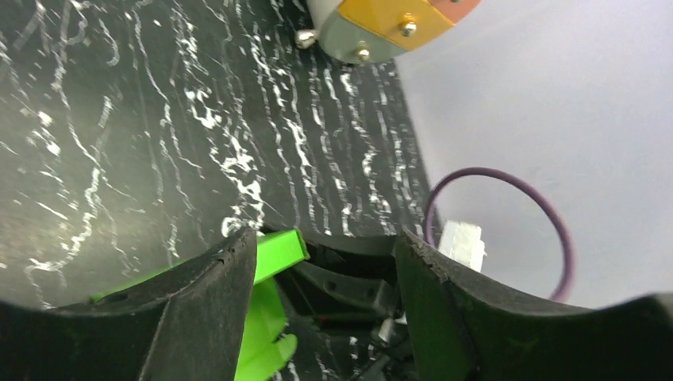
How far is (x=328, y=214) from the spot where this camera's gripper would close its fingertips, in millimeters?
306

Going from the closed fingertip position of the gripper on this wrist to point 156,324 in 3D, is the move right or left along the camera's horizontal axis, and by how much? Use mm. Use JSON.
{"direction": "left", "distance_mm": 30}

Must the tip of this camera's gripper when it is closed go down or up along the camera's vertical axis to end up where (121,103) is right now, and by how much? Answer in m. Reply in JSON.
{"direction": "up", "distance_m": 0.092}

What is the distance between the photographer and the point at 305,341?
370mm

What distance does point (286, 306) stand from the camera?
0.36 m

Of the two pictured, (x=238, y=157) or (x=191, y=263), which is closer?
(x=191, y=263)

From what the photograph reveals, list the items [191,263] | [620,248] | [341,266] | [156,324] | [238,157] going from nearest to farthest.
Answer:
[156,324]
[191,263]
[341,266]
[238,157]
[620,248]

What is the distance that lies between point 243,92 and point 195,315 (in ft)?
1.14

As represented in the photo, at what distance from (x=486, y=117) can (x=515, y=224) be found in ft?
0.74

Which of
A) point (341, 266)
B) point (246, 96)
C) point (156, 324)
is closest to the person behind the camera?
point (156, 324)

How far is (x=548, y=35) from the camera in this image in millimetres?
634

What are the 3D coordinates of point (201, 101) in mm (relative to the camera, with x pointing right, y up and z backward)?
(-129, 93, -344)

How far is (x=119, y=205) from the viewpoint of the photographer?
26.0 centimetres

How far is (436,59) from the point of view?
0.76 meters

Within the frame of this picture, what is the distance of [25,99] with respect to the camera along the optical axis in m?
0.23

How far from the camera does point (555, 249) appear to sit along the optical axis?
0.65m

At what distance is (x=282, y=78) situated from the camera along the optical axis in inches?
17.78

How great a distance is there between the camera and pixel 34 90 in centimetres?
23.6

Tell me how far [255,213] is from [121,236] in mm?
132

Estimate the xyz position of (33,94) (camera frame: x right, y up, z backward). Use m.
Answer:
(-0.206, 0.069, -0.235)

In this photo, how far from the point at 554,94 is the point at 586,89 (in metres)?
0.05

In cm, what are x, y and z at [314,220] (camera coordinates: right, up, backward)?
(-1.9, -3.3, -43.1)

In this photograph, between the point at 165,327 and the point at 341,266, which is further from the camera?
the point at 341,266

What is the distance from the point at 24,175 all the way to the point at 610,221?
794mm

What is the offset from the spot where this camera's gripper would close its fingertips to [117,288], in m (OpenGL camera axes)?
(-0.151, -0.051, -0.096)

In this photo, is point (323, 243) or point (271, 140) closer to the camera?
point (323, 243)

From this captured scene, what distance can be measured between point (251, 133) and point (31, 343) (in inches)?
14.09
